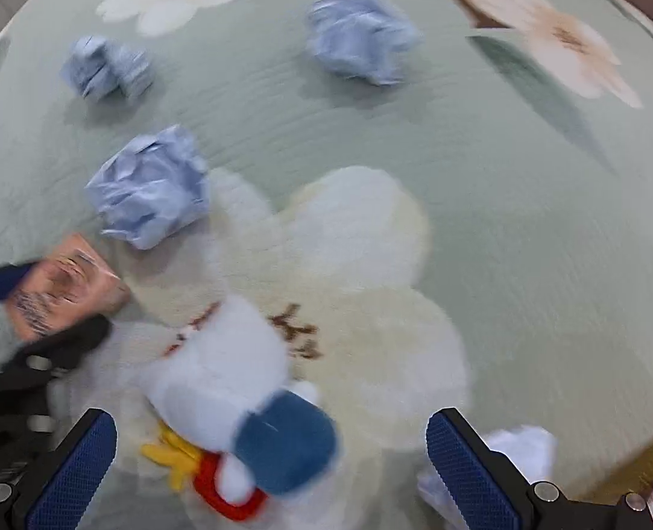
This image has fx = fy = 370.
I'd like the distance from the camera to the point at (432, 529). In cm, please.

That's 14.4 cm.

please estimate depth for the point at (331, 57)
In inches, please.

Roughly 7.4 in from the viewpoint.

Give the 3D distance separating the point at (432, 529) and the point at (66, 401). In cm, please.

Around 19.7 cm.

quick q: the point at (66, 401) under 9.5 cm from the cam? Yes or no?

No

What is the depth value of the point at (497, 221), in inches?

It's about 7.6 in away.

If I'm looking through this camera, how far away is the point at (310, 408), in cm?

I'd estimate 12.6 cm.

